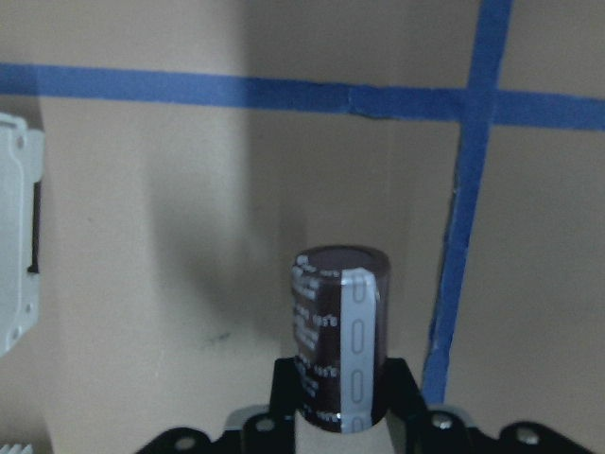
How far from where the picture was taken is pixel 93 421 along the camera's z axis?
0.177m

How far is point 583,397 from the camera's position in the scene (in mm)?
171

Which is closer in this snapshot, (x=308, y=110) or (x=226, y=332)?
(x=308, y=110)

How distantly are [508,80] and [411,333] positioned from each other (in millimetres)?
94

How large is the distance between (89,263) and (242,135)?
0.073 m

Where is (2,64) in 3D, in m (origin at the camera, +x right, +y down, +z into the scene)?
(-0.096, -0.051, 0.137)

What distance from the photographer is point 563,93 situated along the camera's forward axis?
14.0cm

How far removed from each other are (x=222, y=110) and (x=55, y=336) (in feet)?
0.353

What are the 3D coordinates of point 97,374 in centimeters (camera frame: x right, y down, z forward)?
(-8.2, 5.8, 17.0)

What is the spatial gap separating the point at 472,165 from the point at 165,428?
155mm

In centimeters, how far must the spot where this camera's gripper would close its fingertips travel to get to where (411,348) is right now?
3.1

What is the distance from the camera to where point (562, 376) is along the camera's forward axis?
0.553 ft

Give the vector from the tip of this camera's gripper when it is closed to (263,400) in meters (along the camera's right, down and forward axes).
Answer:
(-0.029, 0.010, 0.012)

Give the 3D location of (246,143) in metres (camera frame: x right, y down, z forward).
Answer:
(-0.020, -0.028, 0.145)

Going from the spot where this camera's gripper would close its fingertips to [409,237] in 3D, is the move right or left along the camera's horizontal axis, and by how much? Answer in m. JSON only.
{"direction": "right", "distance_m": 0.024}

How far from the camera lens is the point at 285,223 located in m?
0.153

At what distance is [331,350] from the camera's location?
0.414ft

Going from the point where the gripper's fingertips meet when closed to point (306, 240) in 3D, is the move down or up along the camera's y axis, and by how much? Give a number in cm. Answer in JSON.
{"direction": "up", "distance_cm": 5.3}

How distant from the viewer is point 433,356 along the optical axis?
16.7cm

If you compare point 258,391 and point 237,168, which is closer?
point 237,168

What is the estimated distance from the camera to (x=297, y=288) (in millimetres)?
129

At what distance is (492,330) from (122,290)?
13.9 cm

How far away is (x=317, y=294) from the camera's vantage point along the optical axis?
0.124 m

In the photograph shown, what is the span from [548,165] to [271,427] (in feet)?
0.395
